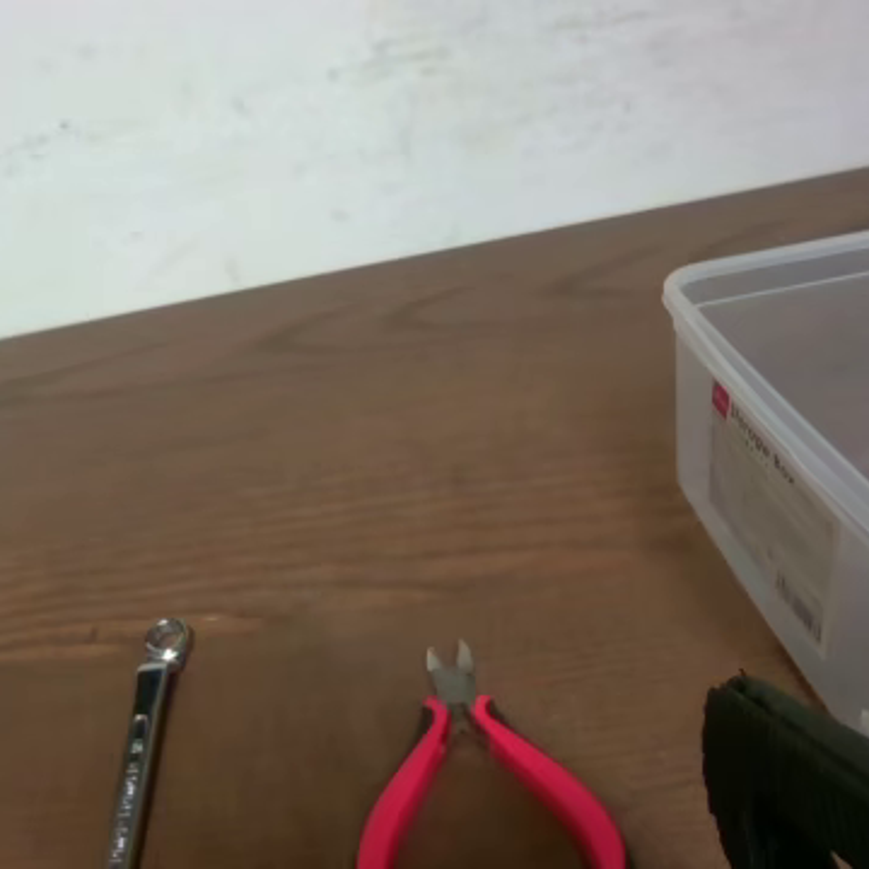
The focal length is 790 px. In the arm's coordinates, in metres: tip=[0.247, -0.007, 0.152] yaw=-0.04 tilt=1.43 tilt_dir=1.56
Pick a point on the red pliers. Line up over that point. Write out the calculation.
Red pliers: pixel (457, 703)
Going straight down, the gripper lands: below the image
Error right in the image ≈ 0.018 m
Error up in the image ≈ 0.119 m
Image right, in the arm's axes = (cos(yaw), sin(yaw)) = (cos(-0.04), sin(-0.04)) = (0.999, -0.040)
Image up, in the arm's axes = (-sin(yaw), cos(yaw)) = (0.040, 0.999)
Move = error right × image right + error up × image up = 0.018 × (0.999, -0.040) + 0.119 × (0.040, 0.999) = (0.023, 0.118) m
Target = tip + move = (0.247, -0.007) + (0.023, 0.118) = (0.270, 0.111) m
Length of the move = √(0.023² + 0.118²) = 0.120 m
Lined up already (within 0.02 m)? 0.120 ≥ 0.02, so no
